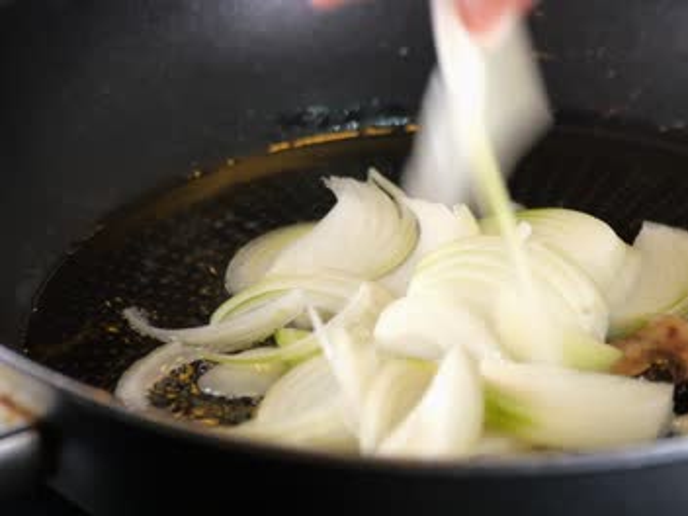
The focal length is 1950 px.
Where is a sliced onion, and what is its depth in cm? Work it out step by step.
Position in the image: (497, 276)
Opposite edges: (421, 262), (602, 298)
Size in pixels = √((602 - 421)² + (298 - 262)²) = 185 px
True size ≈ 5.6 cm
Depth = focal length · true size / size in pixels = 1950 · 5.6 / 185 = 59.0 cm
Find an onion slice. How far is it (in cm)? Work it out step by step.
Position in the image: (573, 405)
Opposite edges: (487, 395), (671, 417)
Size in pixels = √((671 - 487)² + (417 - 395)²) = 185 px
True size ≈ 5.2 cm
Depth = focal length · true size / size in pixels = 1950 · 5.2 / 185 = 54.8 cm
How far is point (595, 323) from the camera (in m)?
0.592
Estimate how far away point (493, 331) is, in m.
0.583
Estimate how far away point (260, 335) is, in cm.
61.5
